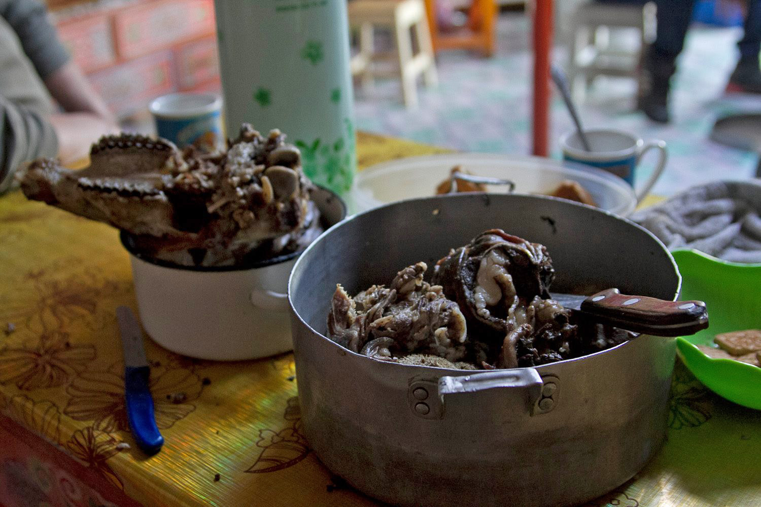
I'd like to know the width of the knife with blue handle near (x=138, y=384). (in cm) For the knife with blue handle near (x=138, y=384), the width is 1.9 centimetres.
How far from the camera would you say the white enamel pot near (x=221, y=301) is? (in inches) The white enamel pot near (x=221, y=301) lies at roughly 35.2 inches from the camera.
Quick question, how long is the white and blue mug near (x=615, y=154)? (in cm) Physically, the white and blue mug near (x=615, y=154) is about 11.4 centimetres in length.
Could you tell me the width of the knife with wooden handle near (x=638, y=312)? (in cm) Side to side, the width of the knife with wooden handle near (x=638, y=312) is about 2.4 centimetres.
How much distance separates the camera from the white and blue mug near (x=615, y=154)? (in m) The distance from the camera to the white and blue mug near (x=615, y=154) is 1.137 metres.
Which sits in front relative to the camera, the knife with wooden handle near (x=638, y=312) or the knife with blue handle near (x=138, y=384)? Between the knife with wooden handle near (x=638, y=312) and the knife with blue handle near (x=138, y=384), the one more in the foreground is the knife with wooden handle.
